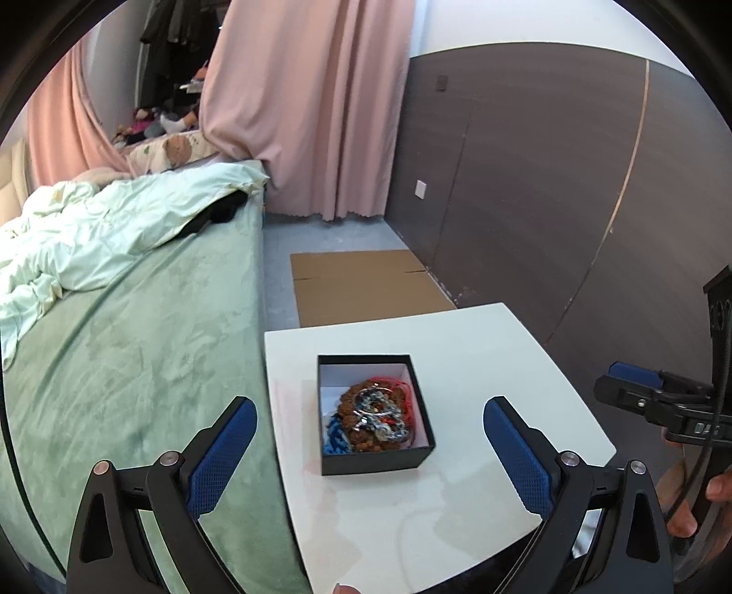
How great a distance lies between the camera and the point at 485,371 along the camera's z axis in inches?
15.25

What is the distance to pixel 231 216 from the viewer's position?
0.681 m

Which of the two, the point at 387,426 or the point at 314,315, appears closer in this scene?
the point at 387,426

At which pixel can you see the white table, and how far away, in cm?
[480, 366], 39.4 cm

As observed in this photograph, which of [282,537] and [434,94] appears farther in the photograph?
[434,94]

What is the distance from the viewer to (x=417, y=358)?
394 mm

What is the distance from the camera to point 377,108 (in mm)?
1298

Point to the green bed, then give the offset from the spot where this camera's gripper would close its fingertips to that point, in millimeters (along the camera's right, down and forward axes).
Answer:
[128,347], offset (-369, 12, 185)

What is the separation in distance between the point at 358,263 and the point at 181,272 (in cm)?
102.6

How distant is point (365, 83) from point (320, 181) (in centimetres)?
67.3

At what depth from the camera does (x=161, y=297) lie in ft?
1.353

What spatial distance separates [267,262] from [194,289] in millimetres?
946

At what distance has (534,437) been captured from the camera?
0.076 m

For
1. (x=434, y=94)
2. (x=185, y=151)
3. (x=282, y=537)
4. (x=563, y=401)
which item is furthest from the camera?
(x=185, y=151)

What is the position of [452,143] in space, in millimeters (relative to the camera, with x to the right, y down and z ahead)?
(385, -800, 1069)

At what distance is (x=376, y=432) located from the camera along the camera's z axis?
26.2 cm

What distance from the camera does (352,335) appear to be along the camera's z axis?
1.350ft

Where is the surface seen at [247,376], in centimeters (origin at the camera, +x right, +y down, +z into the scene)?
(-15.6, 7.6, 33.5)

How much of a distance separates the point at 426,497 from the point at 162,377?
355 millimetres
